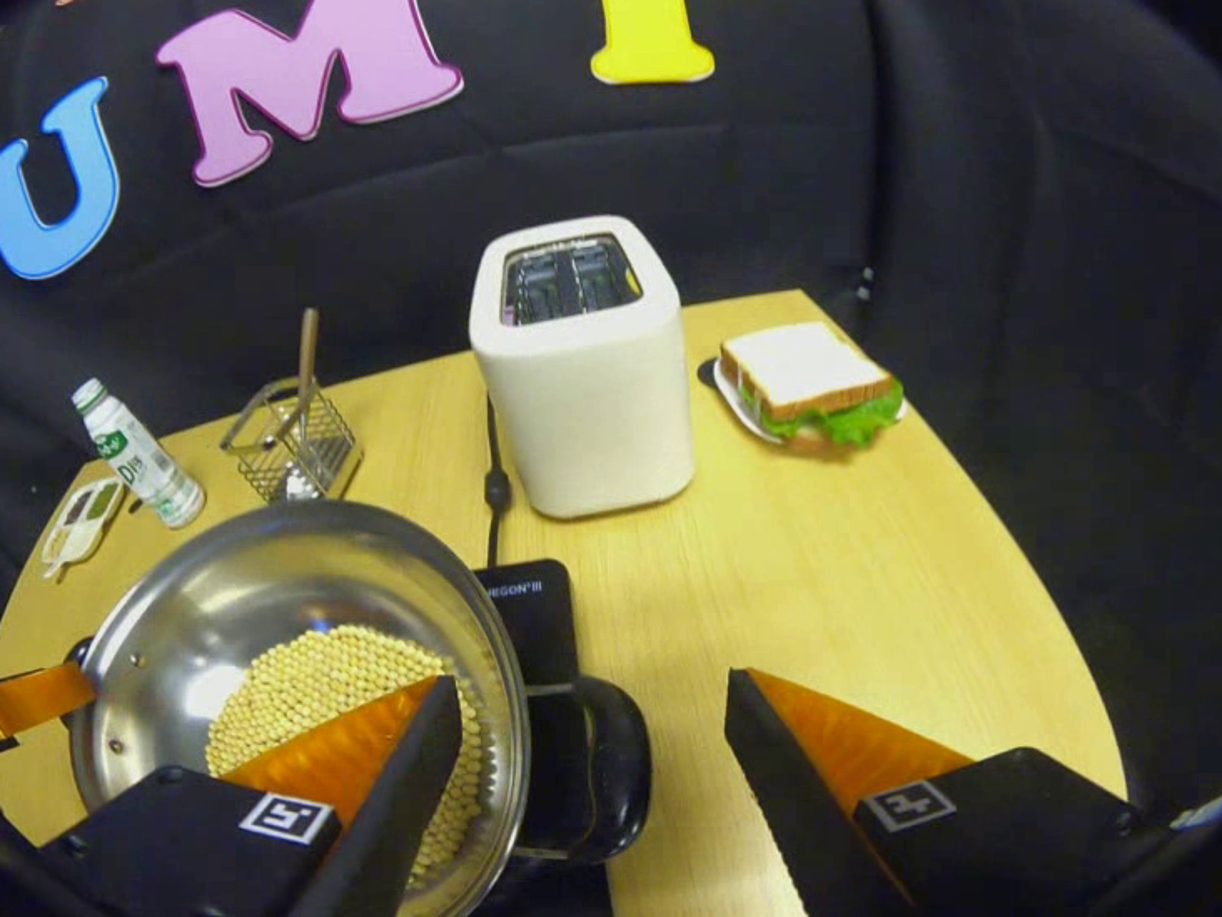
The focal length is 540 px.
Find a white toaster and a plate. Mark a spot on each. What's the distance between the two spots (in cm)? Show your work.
White toaster: at (583, 371), depth ~ 29.2 cm
Plate: at (742, 410), depth ~ 42.1 cm
Offset in the image plane ~ 12.8 cm
Depth offset = 42.1 - 29.2 = 12.9 cm
Total distance = sqrt(offset in the image plane**2 + depth offset**2) = sqrt(12.8**2 + 12.9**2) = 18.2 cm
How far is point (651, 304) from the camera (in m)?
0.29
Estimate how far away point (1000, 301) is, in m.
0.57
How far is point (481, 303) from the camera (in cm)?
33.7
